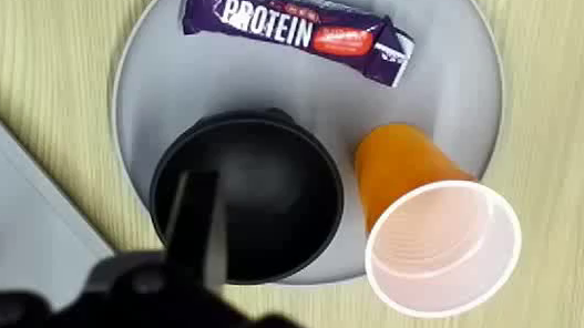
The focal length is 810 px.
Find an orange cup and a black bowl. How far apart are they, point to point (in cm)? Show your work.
Orange cup: pixel (399, 161), depth ≈ 51.6 cm
Black bowl: pixel (266, 206), depth ≈ 56.9 cm
Difference across the image ≈ 9.3 cm
Depth difference = 56.9 − 51.6 = 5.3 cm
Distance = √(difference across the image² + depth difference²) = √(9.3² + 5.3²) = 10.7 cm
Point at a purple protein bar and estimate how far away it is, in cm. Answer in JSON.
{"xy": [294, 26], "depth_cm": 51.6}
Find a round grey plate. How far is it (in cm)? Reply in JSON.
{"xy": [449, 17], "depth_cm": 53.7}
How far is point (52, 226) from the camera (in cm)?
57.1
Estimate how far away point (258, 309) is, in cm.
61.1
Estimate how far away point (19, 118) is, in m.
0.543
